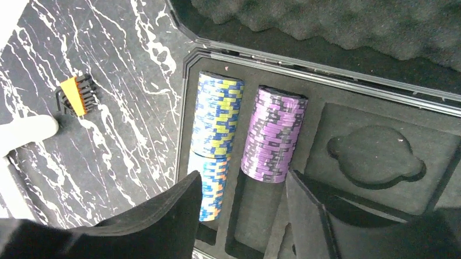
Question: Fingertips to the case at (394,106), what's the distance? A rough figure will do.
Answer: about 11 centimeters

